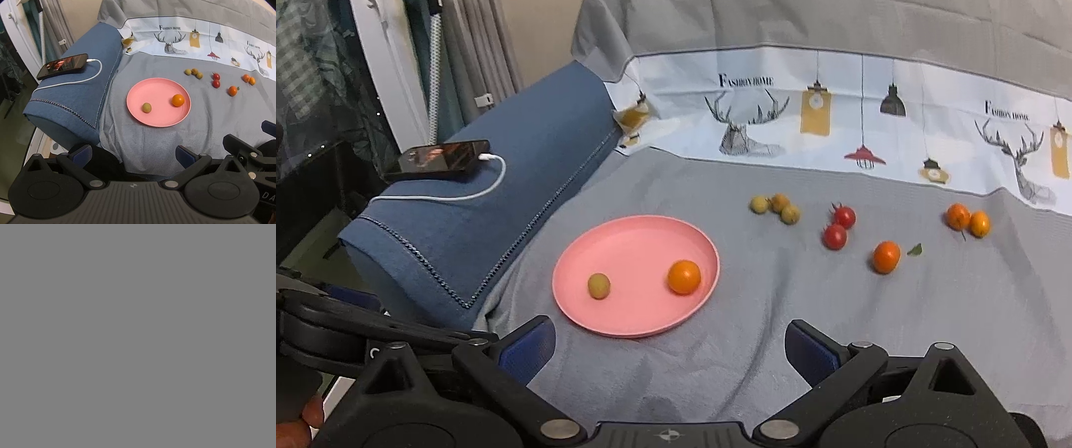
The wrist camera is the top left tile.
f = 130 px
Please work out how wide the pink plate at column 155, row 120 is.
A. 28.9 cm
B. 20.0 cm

B

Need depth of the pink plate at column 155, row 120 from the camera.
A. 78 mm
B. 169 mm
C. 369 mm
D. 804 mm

C

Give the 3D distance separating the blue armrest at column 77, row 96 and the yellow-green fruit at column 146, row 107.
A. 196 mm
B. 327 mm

A

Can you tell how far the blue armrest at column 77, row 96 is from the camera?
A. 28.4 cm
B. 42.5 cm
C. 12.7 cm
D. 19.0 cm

A

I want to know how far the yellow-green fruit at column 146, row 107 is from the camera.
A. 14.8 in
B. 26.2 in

A

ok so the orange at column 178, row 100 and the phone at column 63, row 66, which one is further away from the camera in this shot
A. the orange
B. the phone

A

